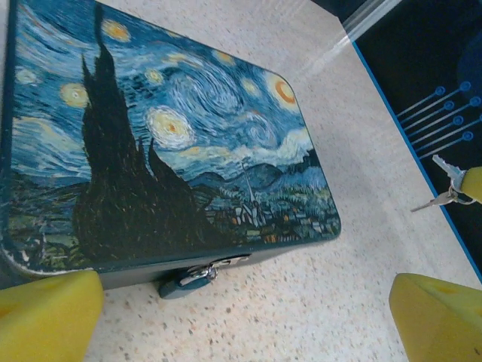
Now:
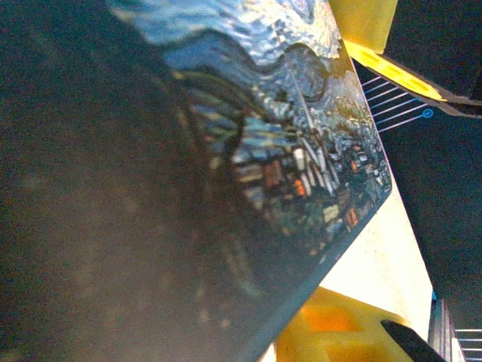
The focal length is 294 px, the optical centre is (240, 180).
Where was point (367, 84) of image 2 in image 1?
[402, 115]
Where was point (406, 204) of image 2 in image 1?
[459, 229]
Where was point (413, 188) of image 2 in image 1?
[464, 212]
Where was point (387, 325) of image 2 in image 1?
on the gripper
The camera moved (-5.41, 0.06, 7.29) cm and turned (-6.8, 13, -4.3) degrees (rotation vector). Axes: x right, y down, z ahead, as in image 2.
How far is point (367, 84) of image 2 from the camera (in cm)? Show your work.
Match in image 1: (402, 115)
Lens distortion: small
Without the rotation = (402, 115) rotated by (6.8, -13, 4.3) degrees = (332, 94)
Shift in x = 332 - 367 = -35 px
Pixels from centre = 332 - 240 = 92 px
Depth = (focal length * move right - pixels from centre * move ahead) / shift = (294 * (-5.41) - 92 * 7.29) / (-35) = (-1590.54 - 670.68) / (-35) = -2261.22 / (-35) = 64.6 cm
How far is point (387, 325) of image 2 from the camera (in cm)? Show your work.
Match in image 1: it moves with the camera, so can't triangulate
Estimated depth ~ 6.0 cm
